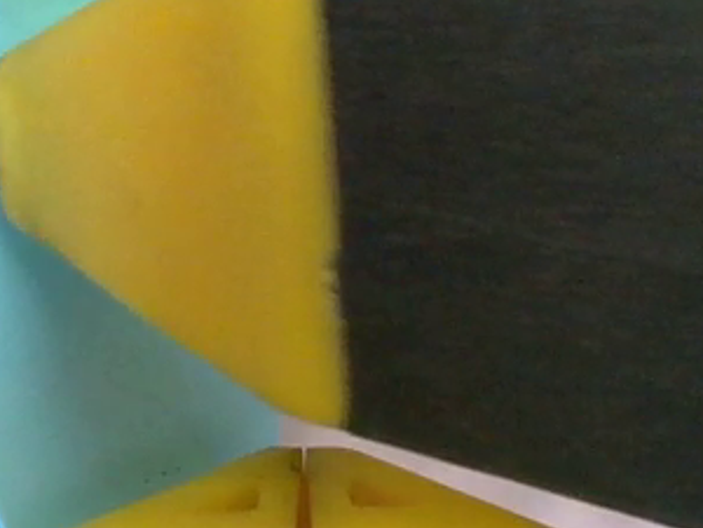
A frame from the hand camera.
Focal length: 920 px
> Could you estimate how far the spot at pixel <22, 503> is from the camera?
9.4 cm
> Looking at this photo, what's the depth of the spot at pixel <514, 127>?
5.6 cm
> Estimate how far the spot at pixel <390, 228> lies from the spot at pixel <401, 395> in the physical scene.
1.1 cm
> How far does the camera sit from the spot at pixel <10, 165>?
7.6 cm
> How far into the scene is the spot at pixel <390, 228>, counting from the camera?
5.9 cm
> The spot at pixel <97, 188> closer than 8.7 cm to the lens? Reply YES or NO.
YES
